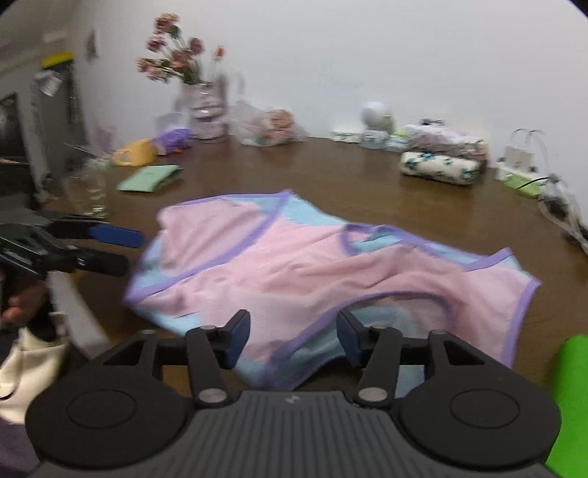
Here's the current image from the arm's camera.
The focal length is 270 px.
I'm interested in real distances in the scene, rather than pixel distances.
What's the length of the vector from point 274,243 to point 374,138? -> It's about 54.8 centimetres.
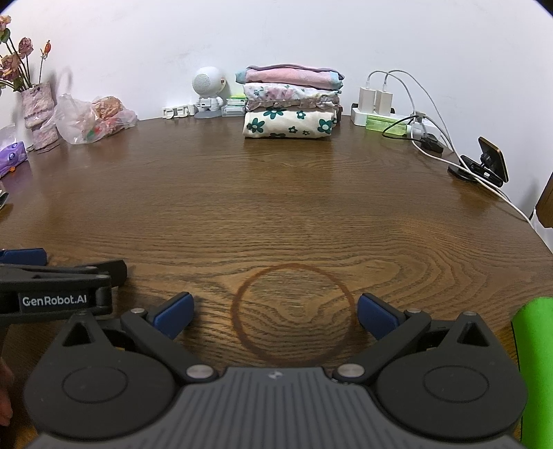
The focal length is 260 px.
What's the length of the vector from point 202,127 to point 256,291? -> It's about 44.4 centimetres.
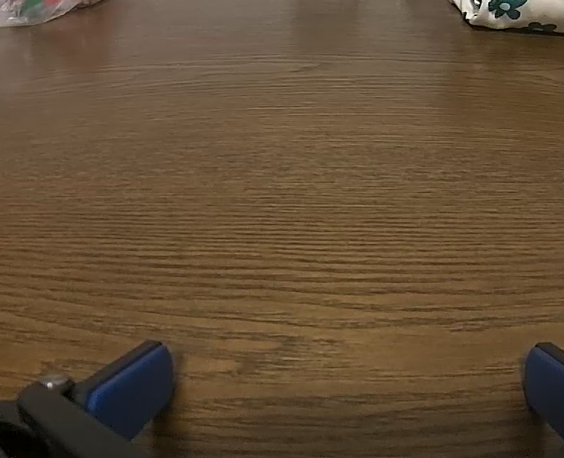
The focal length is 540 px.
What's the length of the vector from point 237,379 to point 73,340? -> It's about 6.1 centimetres.
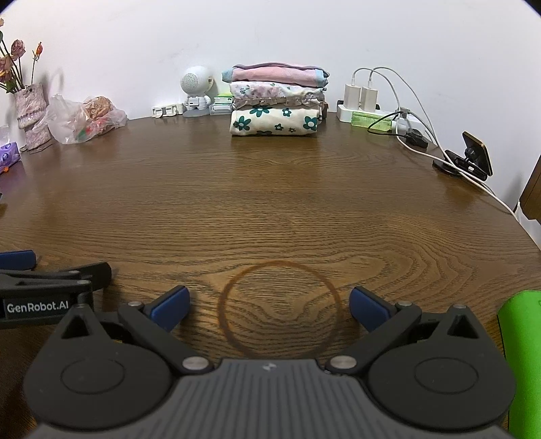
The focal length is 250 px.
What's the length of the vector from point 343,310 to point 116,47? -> It's about 84.7 centimetres.
